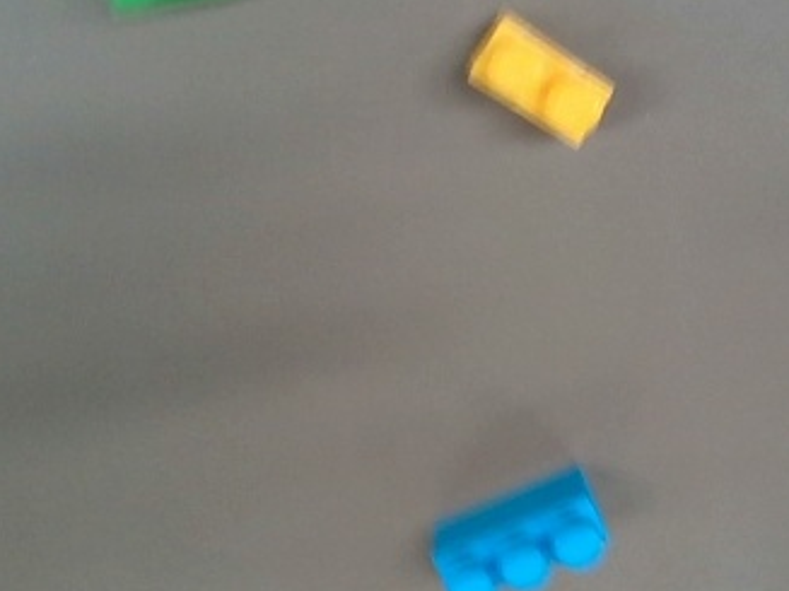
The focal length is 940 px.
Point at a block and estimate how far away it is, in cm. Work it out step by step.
Pixel: (519, 68)
Opposite edges: (480, 42), (599, 116)
Size in pixels = √((599 − 480)² + (116 − 42)²) = 140 px
Real size ≈ 6.5 cm
Distance = focal length × real size ÷ size in pixels = 940 × 6.5 ÷ 140 = 43.6 cm
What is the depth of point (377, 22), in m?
0.454
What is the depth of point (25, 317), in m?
0.486
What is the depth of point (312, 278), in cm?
49.5
